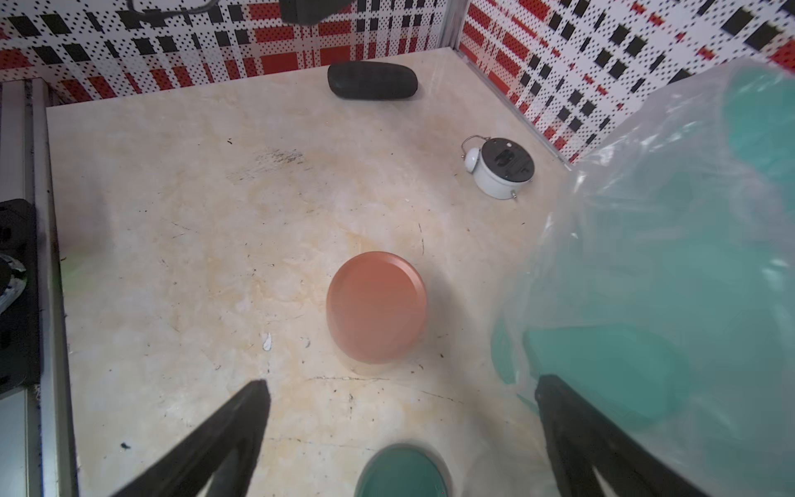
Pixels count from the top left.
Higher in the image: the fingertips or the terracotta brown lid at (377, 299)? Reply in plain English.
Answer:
In the image, the terracotta brown lid at (377, 299) appears higher than the fingertips.
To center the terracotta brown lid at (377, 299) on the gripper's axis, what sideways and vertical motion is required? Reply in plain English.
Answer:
It's 0.8 inches to the left and 1.8 inches down.
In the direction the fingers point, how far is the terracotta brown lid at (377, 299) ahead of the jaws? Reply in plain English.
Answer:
About 4.5 inches along the axis.
